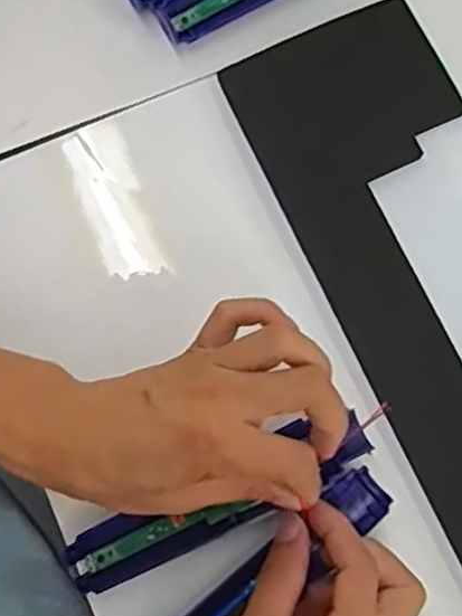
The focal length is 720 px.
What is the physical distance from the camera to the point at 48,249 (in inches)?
19.56

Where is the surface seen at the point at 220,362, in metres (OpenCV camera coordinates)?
(-0.005, 0.025, 0.337)

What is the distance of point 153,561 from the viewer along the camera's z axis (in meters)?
0.39

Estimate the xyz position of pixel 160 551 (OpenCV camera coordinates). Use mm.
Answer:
(-38, 130, 393)

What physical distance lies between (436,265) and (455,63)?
136 mm

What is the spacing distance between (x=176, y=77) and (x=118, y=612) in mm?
316

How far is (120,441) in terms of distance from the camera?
32.7cm

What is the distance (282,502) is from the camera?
1.183 ft

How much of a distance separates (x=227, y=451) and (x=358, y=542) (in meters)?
0.09

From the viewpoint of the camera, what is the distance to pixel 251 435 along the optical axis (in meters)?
0.32

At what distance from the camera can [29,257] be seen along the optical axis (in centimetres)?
49.4

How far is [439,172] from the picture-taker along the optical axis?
0.44 metres

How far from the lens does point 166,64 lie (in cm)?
45.0

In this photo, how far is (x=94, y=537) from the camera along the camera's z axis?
15.51 inches

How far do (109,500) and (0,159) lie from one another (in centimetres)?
22.8

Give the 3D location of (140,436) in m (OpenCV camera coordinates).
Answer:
(-0.040, 0.057, 0.325)

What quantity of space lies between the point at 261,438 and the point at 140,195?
9.31 inches

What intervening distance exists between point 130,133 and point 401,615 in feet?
1.06
